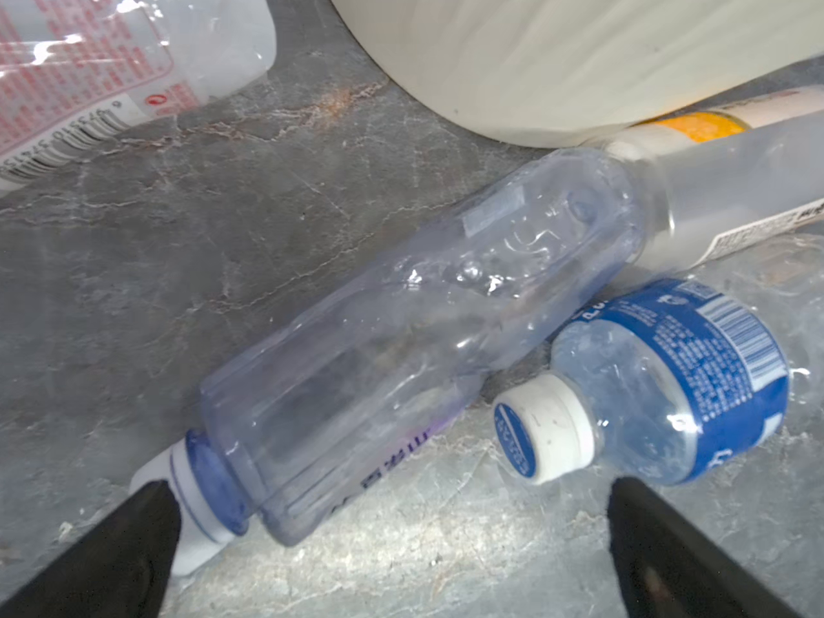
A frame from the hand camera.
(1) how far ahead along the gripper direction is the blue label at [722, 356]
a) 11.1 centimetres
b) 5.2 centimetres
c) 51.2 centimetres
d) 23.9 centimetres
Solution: b
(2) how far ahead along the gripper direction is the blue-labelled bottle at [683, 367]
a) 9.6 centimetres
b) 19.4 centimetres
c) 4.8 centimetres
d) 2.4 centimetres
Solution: c
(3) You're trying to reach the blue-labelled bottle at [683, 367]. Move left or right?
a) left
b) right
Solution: b
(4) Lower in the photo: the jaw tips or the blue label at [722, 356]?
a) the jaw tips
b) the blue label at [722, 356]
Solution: a
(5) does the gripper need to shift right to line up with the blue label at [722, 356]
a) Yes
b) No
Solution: a
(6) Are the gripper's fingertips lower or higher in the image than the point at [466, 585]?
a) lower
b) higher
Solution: b
